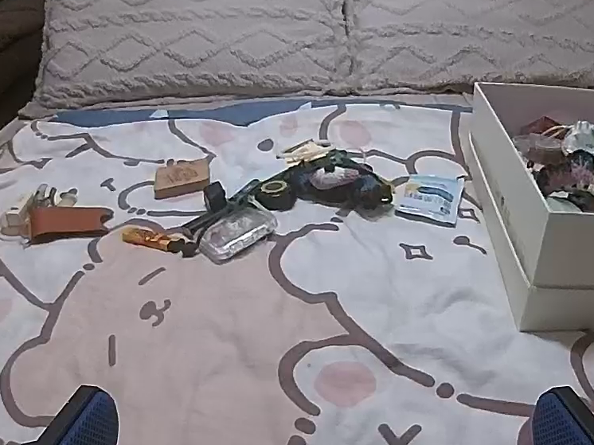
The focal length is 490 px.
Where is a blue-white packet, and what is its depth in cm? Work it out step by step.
Pixel: (431, 199)
Edge pixels: (399, 189), (459, 202)
Size in the image = √((459 − 399)² + (202 − 189)²) = 61 px
Real size ≈ 7.1 cm
Depth = focal length × real size / size in the image = 490 × 7.1 / 61 = 57.0 cm
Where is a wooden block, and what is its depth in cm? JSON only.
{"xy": [179, 177], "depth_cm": 62.2}
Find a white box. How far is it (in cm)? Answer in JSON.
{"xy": [568, 271], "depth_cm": 35.5}
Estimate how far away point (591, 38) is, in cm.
82.8
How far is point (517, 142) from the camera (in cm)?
52.5
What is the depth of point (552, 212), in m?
0.33
